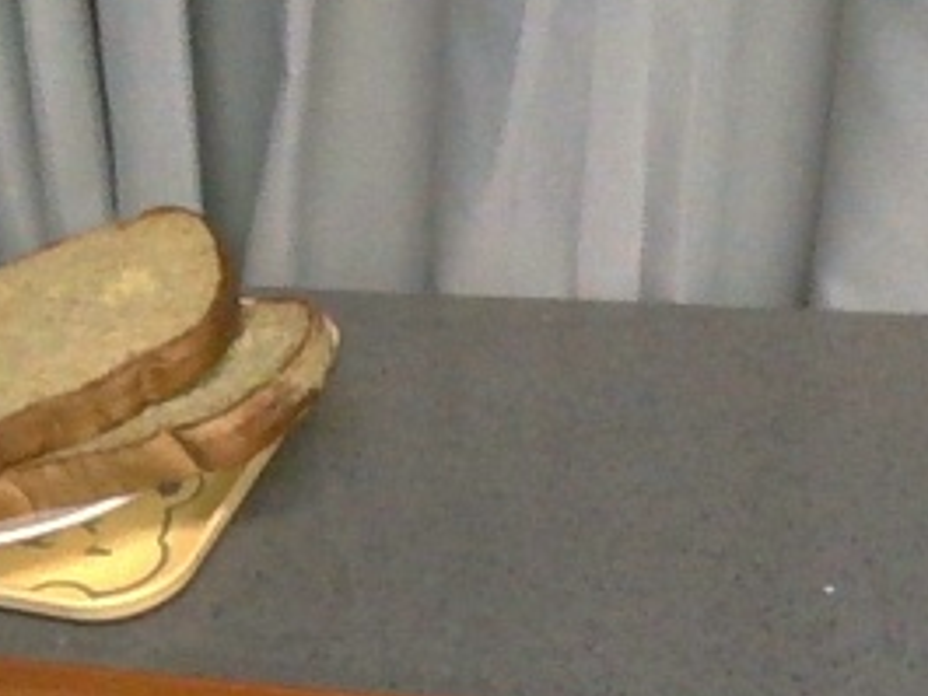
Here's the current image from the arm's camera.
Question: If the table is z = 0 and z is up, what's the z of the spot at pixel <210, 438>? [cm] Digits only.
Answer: 4.8

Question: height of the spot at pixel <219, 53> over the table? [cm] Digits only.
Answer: 12.0

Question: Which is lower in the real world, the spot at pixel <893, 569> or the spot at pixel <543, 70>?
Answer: spot at pixel <893, 569>

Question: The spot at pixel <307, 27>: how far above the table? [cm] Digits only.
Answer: 13.8

